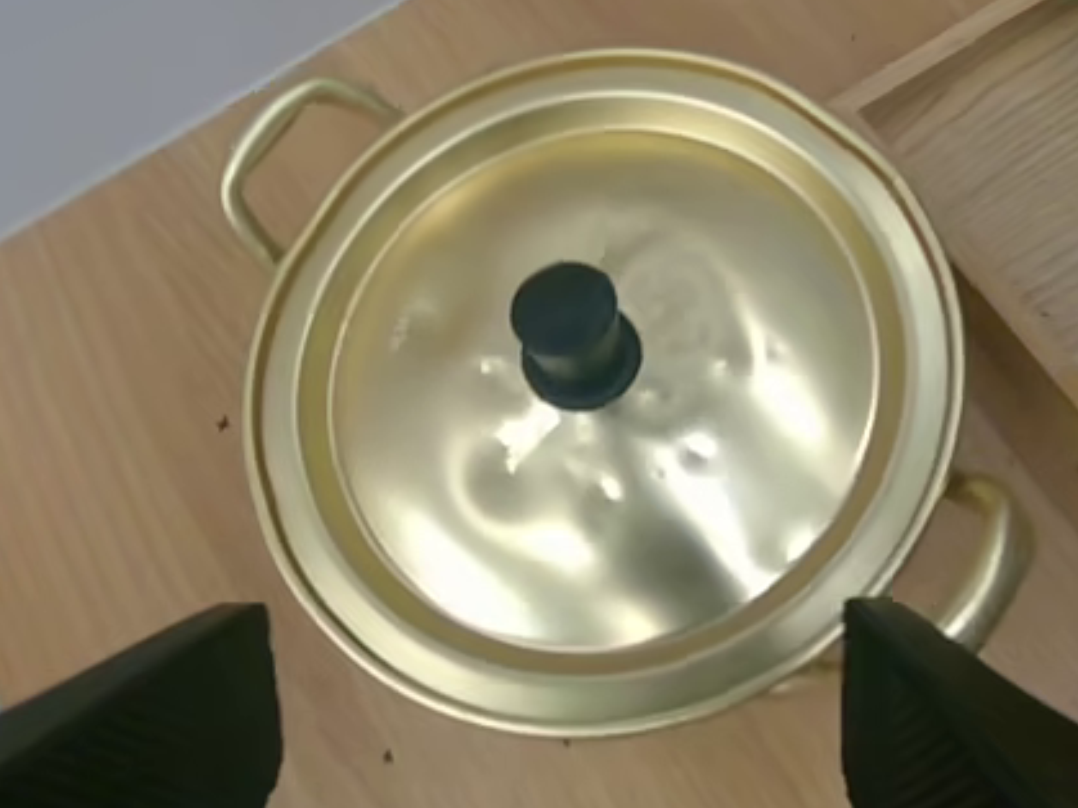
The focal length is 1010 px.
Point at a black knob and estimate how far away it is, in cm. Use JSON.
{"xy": [580, 343], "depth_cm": 20.8}
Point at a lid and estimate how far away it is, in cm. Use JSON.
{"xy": [603, 397], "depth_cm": 22.5}
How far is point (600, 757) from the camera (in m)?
0.274
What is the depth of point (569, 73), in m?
0.262
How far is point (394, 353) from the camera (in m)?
0.247
